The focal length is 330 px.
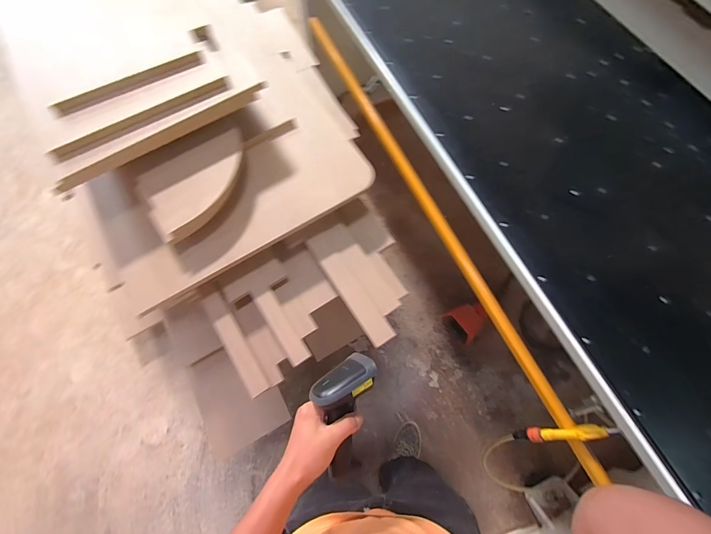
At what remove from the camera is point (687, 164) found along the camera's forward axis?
689mm

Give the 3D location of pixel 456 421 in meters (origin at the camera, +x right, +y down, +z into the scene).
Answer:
(0.429, 0.659, 1.418)

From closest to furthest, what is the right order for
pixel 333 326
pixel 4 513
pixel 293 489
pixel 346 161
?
pixel 293 489, pixel 346 161, pixel 333 326, pixel 4 513

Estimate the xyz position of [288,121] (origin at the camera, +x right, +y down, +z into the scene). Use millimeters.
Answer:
(-167, -363, 830)

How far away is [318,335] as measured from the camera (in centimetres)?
124.7

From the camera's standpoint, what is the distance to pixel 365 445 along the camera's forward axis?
4.540ft

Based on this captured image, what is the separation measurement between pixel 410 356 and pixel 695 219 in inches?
42.73

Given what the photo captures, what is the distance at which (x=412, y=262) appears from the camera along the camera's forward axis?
5.451ft

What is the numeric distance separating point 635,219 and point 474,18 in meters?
0.622

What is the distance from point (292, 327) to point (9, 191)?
227.3 cm

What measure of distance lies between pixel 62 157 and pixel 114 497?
1506 mm

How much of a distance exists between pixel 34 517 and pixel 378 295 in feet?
6.064

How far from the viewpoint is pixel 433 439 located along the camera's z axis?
1.381 m

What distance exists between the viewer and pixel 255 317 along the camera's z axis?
81.2cm

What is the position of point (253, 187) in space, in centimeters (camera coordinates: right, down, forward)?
(-24.4, -19.0, 79.6)

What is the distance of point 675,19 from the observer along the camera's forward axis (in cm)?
93.2

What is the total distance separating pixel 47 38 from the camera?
2.278ft

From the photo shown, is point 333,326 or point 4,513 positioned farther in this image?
point 4,513

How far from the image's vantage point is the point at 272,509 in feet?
1.371

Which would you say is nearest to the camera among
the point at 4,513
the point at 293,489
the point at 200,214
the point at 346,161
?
the point at 293,489

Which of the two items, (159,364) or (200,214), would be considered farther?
(159,364)

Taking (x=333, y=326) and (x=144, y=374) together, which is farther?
(x=144, y=374)

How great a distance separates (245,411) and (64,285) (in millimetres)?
1274
